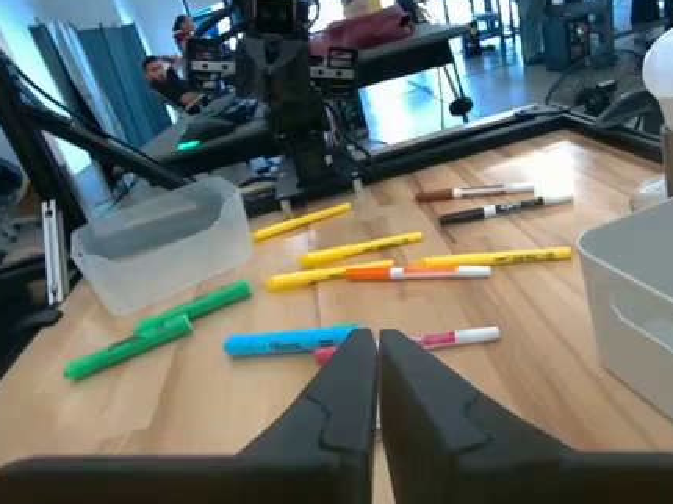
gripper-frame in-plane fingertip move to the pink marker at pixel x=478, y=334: right by 9.4 cm; down by 11.6 cm
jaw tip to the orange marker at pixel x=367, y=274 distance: 37.1 cm
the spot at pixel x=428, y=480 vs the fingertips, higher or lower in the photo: lower
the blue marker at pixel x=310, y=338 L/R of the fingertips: left
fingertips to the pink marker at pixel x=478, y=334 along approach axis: 22.3 cm
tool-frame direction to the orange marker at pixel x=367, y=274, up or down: down
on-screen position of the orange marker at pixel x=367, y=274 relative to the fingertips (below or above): above
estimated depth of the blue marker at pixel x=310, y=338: 39.9 cm
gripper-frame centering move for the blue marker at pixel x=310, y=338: left by 2.6 cm; down by 13.9 cm
